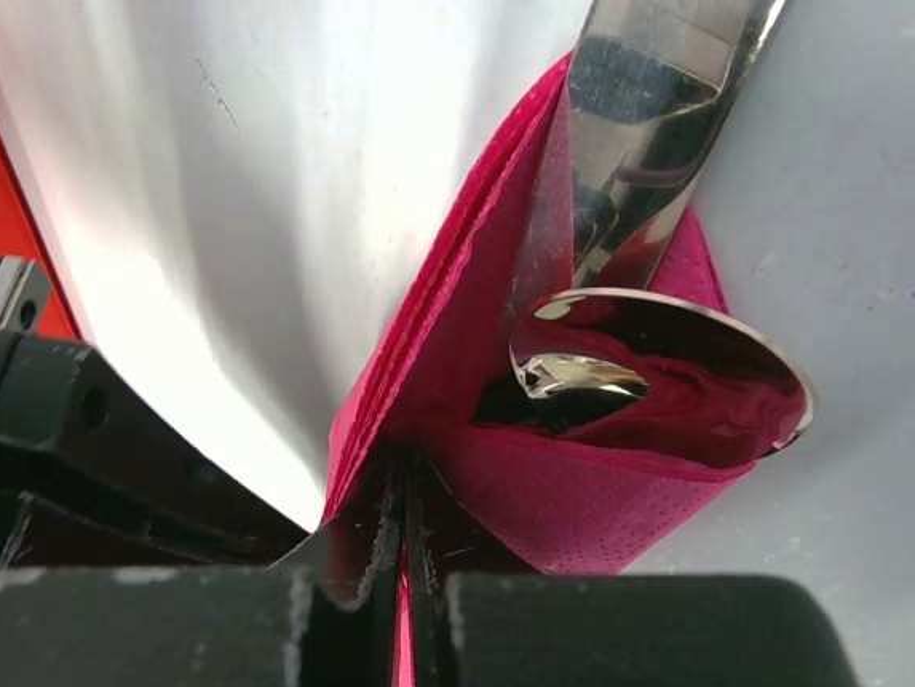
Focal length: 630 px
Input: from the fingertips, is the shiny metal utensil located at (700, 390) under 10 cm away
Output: yes
